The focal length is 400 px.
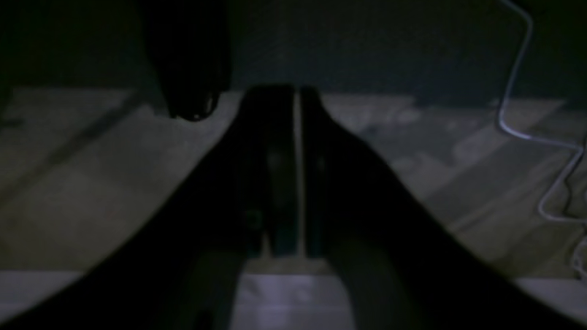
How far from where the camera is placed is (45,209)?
45.5cm

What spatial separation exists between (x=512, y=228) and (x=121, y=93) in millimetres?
485

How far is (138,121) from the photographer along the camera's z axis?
0.379m

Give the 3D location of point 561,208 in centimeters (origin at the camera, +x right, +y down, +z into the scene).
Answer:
(32.9, 5.3, 49.1)

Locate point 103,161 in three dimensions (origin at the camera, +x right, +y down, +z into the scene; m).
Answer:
(-0.195, -0.004, 0.410)

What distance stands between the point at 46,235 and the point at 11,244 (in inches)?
2.05

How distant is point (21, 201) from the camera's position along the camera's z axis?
44.4 cm

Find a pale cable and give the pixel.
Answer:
[524, 136]

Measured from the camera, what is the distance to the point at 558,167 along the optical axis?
0.445 metres

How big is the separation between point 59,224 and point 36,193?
54mm

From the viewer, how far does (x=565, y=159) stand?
0.438 meters

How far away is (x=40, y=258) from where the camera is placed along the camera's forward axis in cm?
51.6

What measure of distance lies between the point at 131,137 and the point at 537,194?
46.0 centimetres

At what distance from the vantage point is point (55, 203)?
44.8 cm

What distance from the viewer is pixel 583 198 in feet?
1.579
